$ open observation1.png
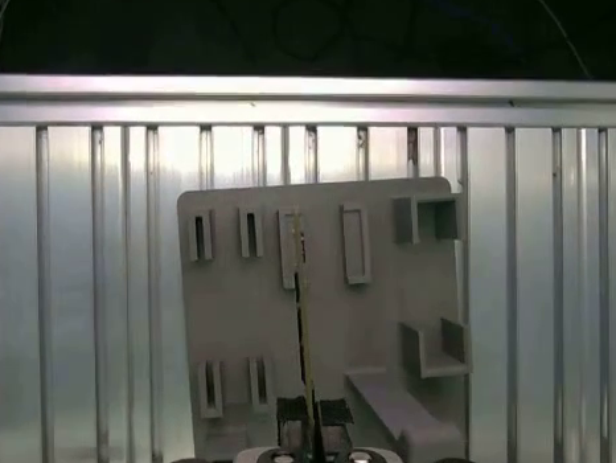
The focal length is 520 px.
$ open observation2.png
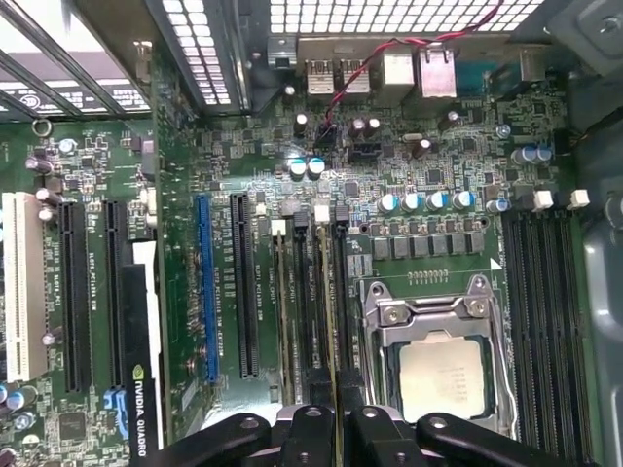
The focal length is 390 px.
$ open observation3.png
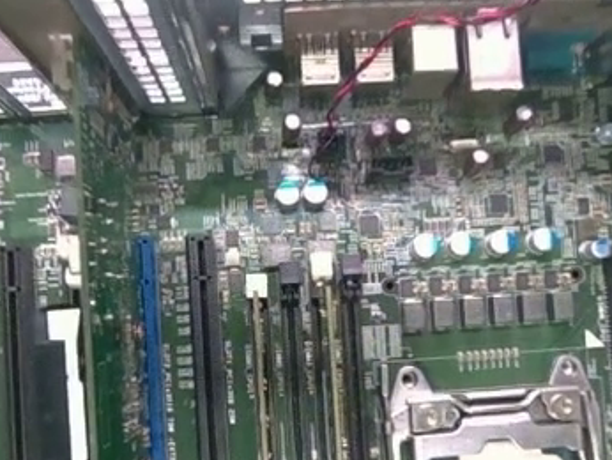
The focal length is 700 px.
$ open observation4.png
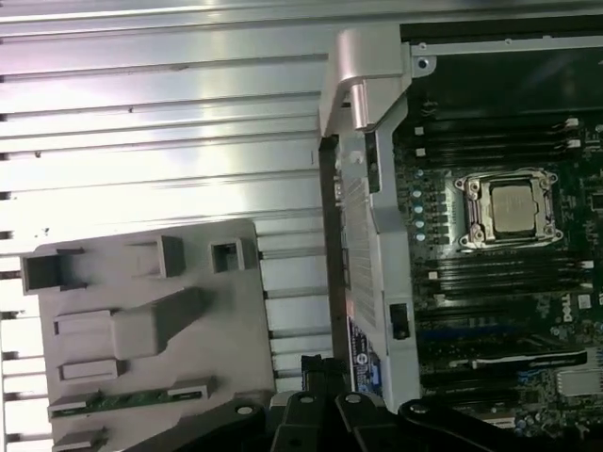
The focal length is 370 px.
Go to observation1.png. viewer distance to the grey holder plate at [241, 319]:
38.7 cm
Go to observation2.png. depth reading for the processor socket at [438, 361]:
19.5 cm
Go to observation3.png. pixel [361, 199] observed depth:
24.5 cm
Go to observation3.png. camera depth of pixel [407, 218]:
24.4 cm
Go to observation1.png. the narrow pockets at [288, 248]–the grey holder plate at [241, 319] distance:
6.4 cm
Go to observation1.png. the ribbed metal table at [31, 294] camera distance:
37.1 cm
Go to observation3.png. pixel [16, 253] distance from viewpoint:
23.0 cm
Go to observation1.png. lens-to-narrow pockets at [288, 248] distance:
38.5 cm
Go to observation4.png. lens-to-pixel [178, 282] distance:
36.2 cm
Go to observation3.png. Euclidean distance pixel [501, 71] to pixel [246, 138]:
8.7 cm
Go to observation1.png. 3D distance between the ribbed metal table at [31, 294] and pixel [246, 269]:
15.9 cm
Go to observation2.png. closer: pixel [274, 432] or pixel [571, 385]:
pixel [274, 432]
